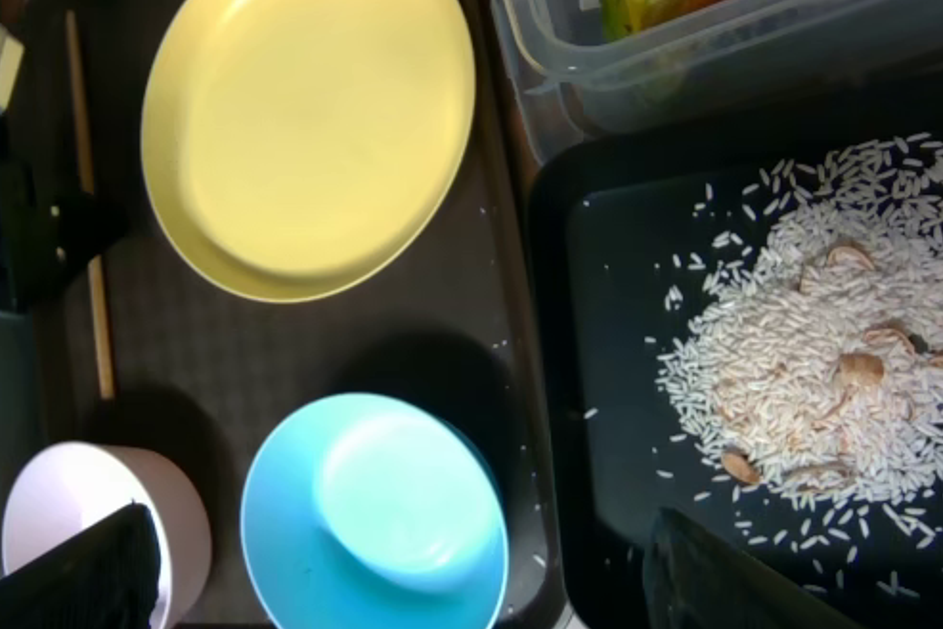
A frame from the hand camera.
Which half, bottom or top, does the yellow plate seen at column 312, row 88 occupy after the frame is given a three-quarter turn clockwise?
bottom
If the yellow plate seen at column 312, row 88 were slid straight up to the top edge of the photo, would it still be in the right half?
no
